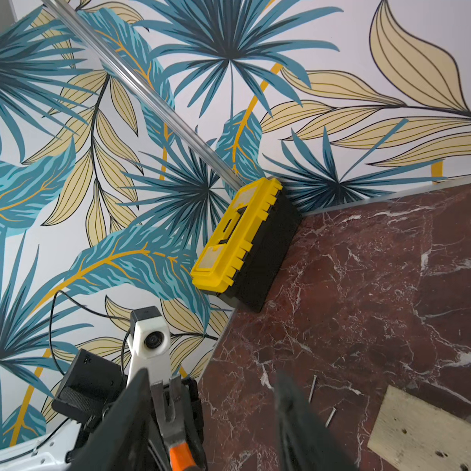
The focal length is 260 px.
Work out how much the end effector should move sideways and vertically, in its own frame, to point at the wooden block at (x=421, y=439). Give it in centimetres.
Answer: Move the gripper 24.4 cm right and 24.9 cm down.
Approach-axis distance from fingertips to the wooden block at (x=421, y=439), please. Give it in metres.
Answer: 0.114 m.
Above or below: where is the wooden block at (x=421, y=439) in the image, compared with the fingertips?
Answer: The wooden block at (x=421, y=439) appears below the fingertips in the image.
